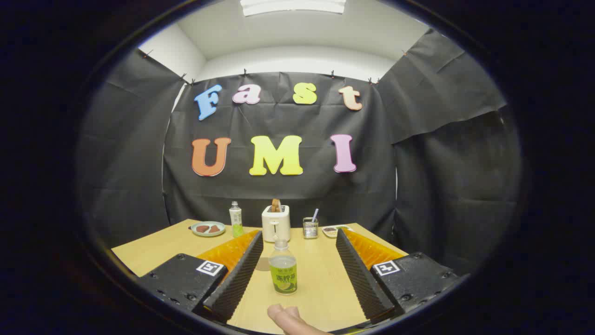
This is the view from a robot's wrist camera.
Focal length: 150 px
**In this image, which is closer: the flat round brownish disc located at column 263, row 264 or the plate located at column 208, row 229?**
The flat round brownish disc.

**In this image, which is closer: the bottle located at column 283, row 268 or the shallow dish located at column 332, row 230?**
The bottle.

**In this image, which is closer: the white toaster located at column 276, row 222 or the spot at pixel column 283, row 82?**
The white toaster located at column 276, row 222.

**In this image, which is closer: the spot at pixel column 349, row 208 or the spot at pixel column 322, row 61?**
The spot at pixel column 349, row 208.

